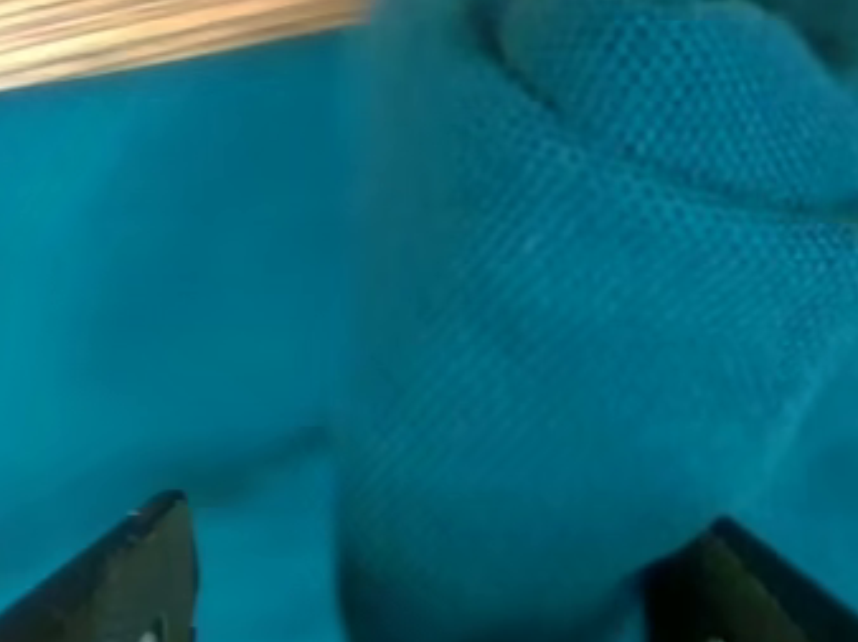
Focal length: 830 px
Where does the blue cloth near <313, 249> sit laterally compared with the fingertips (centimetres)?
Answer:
Maybe 2.5 centimetres left.
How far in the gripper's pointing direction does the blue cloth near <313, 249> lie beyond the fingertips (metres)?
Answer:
Roughly 0.067 metres ahead of the tips.
